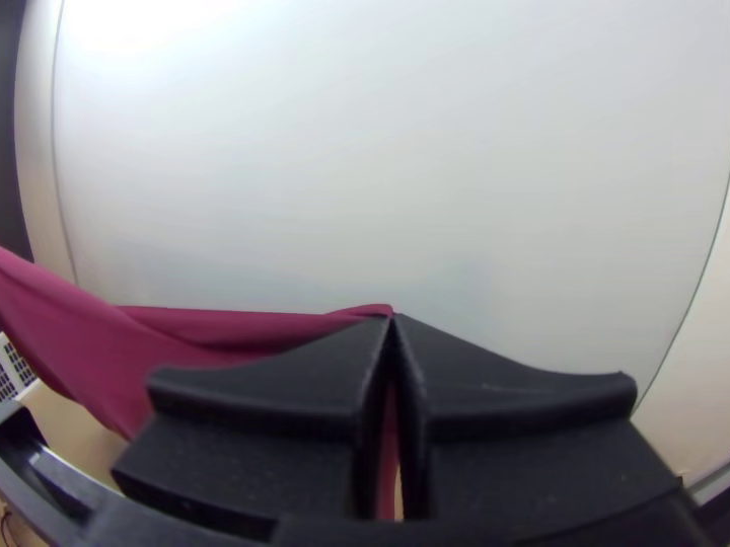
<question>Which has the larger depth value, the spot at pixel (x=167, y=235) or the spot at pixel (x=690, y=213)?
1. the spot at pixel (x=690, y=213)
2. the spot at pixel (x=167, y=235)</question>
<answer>2</answer>
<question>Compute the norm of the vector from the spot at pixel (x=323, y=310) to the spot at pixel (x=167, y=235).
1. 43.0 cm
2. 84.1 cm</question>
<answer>1</answer>
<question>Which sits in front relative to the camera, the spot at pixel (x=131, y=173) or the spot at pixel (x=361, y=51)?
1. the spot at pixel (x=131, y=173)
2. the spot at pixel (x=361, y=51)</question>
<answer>2</answer>
